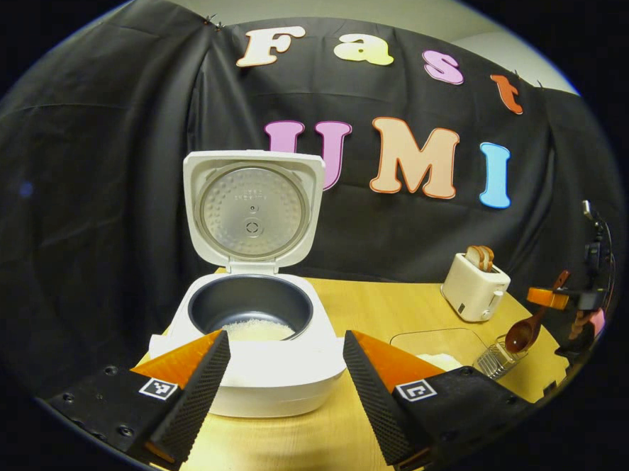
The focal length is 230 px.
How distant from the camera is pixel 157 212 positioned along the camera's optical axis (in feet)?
1.996

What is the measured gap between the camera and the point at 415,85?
0.560 meters

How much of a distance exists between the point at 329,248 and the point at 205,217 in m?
0.509

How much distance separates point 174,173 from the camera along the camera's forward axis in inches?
24.85

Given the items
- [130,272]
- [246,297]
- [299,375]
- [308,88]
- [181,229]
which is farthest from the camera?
[181,229]

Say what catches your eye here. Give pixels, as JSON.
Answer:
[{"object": "spoon", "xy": [520, 336]}, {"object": "wire chopstick holder", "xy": [496, 358]}]

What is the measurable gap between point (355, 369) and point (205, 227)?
0.346 meters

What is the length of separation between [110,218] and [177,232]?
0.895 feet

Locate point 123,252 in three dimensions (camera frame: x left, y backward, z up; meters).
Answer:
(0.571, -0.500, -0.057)

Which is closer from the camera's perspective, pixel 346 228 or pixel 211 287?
pixel 211 287

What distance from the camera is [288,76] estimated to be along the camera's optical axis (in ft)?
2.013

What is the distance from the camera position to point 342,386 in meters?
0.310

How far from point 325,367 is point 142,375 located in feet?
0.555

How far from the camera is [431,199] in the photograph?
0.691 meters

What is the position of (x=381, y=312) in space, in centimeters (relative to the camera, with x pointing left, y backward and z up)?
(-18.1, -55.3, -23.0)

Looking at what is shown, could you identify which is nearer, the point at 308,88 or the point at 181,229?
the point at 308,88

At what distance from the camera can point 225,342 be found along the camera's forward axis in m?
0.125

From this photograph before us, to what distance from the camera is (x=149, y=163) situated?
54.1 centimetres
